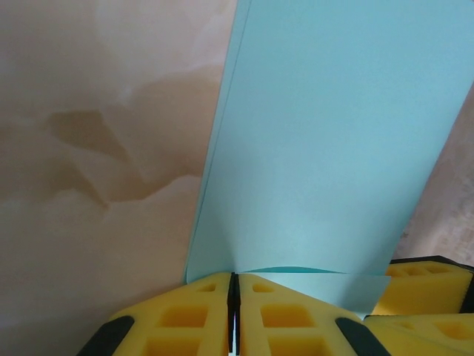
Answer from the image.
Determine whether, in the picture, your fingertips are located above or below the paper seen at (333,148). below
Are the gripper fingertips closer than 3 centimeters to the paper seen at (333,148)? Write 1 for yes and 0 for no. 0
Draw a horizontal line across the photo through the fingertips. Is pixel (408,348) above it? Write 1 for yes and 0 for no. 0
